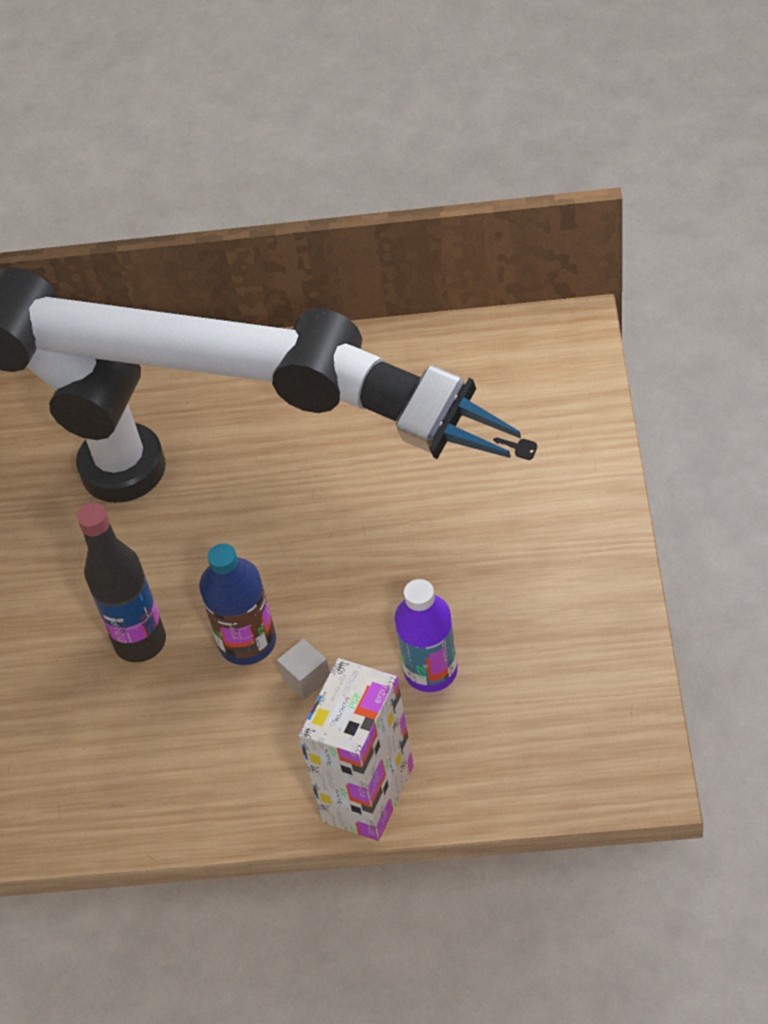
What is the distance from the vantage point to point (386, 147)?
3.42 meters

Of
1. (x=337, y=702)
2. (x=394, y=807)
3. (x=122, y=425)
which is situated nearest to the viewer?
(x=337, y=702)

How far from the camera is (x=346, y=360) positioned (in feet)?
6.25

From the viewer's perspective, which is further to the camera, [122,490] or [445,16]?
[445,16]

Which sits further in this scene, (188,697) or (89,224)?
(89,224)

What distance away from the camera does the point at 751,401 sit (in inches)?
115.41

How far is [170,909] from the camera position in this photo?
2477mm

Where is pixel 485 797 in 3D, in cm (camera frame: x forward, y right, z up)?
(180.1, 10.4, -29.2)

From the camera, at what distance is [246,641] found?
6.217 feet

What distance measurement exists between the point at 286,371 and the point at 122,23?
209.4 cm

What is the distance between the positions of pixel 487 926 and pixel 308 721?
2.801 ft

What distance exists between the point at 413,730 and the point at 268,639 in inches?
7.56

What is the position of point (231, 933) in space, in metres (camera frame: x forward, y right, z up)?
(2.445, -0.212, -0.586)

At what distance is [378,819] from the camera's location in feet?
5.77

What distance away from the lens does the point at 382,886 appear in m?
2.46

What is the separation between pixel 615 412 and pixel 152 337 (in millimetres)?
563

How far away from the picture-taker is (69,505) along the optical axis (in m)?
2.10
